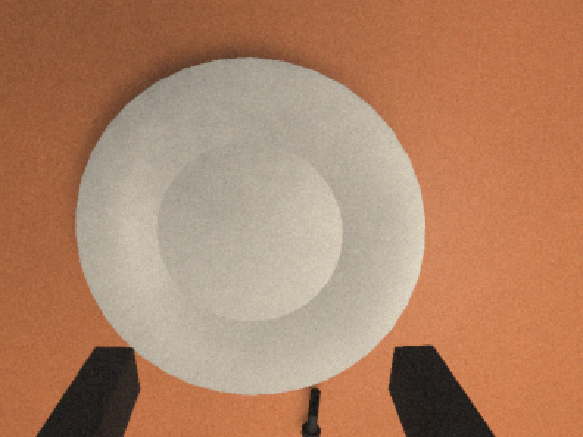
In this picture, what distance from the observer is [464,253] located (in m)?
0.220

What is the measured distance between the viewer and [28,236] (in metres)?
0.210

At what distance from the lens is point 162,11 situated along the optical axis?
0.186m

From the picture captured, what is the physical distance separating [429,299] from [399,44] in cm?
13.4

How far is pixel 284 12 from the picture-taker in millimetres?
188

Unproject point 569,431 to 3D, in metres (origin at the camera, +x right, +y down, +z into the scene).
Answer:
(0.161, 0.125, 0.248)

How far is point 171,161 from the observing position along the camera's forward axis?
0.643 feet

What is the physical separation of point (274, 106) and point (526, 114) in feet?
0.405

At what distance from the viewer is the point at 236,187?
203 millimetres

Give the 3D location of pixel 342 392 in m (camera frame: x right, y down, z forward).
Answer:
(0.029, 0.103, 0.238)

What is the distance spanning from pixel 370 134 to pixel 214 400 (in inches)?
7.03

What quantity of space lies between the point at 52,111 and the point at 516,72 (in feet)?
0.759

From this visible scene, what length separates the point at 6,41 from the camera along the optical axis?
186 millimetres

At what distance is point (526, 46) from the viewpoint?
19.6 centimetres
